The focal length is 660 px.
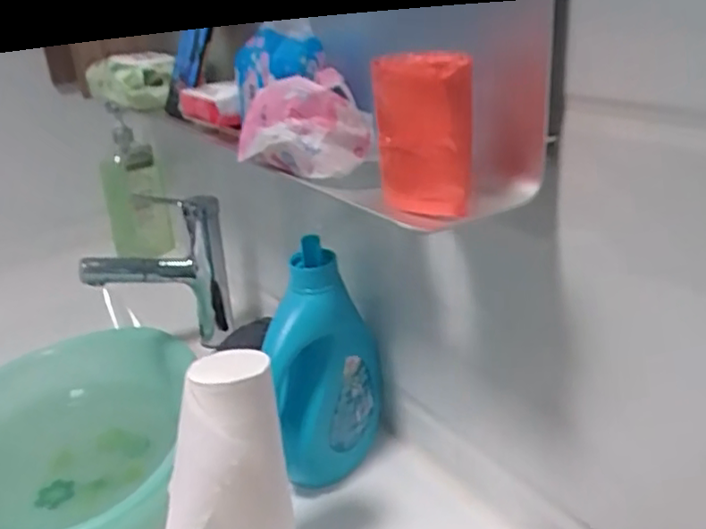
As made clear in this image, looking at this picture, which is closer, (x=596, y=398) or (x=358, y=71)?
(x=358, y=71)

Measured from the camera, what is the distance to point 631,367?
483mm

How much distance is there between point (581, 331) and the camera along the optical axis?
478 millimetres

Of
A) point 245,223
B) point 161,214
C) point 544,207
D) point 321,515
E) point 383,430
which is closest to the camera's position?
point 544,207

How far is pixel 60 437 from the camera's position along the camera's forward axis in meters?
0.868

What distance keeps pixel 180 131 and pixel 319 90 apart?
539 millimetres

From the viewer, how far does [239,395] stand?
0.457m

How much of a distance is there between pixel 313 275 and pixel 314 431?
0.143 metres

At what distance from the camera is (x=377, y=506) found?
60.4 centimetres

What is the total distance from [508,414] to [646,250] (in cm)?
20.7

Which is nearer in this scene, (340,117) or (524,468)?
(340,117)

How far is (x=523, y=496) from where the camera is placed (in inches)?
21.71

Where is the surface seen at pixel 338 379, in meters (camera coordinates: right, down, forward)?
(-0.013, 0.105, 0.602)

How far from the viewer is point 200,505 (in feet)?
1.475

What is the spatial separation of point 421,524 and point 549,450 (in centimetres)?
13.3

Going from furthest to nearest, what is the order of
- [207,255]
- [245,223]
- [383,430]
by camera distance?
[245,223]
[207,255]
[383,430]

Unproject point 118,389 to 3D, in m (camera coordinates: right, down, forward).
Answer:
(-0.321, 0.170, 0.902)

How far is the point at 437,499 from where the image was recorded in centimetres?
60.0

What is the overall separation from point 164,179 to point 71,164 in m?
0.167

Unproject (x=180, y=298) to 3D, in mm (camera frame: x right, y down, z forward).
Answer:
(-273, 55, 1047)

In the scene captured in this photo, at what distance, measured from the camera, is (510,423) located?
55.7 centimetres

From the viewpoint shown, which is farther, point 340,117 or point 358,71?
point 340,117

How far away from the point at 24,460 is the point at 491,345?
2.096 feet
